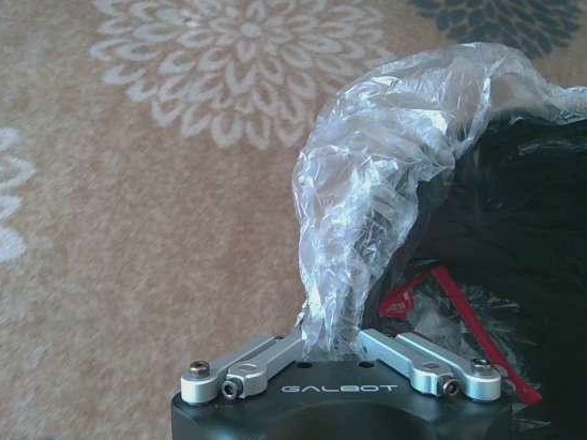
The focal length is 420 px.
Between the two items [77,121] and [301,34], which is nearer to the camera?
[77,121]

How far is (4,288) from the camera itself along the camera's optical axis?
0.439 metres

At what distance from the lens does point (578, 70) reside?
72.9cm

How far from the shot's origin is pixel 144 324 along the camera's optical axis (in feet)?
1.454

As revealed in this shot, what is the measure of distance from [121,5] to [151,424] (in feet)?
1.908

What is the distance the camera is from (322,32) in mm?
678

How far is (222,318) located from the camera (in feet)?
1.502

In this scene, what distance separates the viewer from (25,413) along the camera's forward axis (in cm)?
39.2

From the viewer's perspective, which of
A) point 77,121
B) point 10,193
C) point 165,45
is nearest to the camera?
point 10,193

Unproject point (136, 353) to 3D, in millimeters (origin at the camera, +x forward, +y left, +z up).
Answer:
(430, 160, -137)

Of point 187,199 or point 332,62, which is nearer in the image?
point 187,199

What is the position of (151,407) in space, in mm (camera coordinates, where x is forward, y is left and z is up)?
(410, 139, -183)

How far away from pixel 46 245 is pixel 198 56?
0.335m

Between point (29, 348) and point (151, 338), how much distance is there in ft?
0.378

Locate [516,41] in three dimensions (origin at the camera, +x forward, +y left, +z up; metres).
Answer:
(0.739, -0.396, 0.317)

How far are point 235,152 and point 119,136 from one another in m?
0.146

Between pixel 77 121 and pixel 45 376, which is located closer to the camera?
pixel 45 376

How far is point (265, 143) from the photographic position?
56.7 centimetres

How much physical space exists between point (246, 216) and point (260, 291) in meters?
0.095

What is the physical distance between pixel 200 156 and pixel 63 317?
242 mm

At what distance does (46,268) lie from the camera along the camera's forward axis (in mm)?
454

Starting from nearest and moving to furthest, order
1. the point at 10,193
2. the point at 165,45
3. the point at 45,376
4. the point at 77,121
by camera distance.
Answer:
the point at 45,376, the point at 10,193, the point at 77,121, the point at 165,45

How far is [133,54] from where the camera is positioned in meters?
0.602
